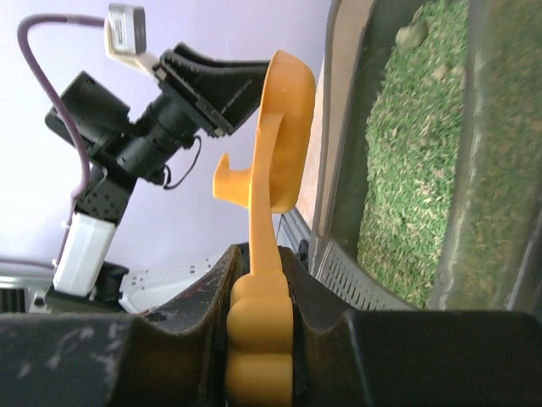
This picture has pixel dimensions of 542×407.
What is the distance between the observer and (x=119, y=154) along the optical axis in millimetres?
382

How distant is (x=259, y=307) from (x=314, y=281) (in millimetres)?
24

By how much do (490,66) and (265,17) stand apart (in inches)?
26.32

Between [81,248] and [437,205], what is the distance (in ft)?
1.474

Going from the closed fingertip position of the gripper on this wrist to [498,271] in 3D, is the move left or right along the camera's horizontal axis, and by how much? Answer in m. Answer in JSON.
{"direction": "right", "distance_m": 0.115}

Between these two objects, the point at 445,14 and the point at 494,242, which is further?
the point at 445,14

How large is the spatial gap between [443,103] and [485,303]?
7.13 inches

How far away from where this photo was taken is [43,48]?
660mm

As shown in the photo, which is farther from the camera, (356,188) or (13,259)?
(13,259)

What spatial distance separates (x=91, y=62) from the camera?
680mm

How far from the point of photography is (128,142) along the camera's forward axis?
1.234 feet

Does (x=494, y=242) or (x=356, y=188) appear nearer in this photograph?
(x=494, y=242)

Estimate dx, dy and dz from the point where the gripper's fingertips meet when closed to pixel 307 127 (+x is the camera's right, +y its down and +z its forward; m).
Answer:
(0.025, -0.065, 0.040)

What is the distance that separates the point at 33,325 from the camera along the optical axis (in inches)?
1.30

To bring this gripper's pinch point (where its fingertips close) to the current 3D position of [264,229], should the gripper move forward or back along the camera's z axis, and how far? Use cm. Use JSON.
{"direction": "back", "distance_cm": 2.6}

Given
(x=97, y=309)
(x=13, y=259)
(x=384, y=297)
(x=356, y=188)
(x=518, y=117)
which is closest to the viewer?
(x=518, y=117)

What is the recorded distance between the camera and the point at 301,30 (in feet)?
2.397

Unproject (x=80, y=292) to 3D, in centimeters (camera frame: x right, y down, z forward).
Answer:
(-30.0, 13.7, 51.9)

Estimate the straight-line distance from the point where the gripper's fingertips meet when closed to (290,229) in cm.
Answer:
64.0

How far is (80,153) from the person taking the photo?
36.2 centimetres

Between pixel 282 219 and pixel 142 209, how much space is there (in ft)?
1.160

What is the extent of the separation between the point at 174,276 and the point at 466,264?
0.470 metres

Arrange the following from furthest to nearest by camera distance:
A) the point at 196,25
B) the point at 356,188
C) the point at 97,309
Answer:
the point at 196,25, the point at 97,309, the point at 356,188

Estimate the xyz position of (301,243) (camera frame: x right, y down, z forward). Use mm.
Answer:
(61, 75, 670)

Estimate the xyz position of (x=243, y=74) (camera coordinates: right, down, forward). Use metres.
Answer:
(-0.028, -0.133, 0.334)

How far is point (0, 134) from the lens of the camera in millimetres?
703

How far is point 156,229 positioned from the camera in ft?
2.785
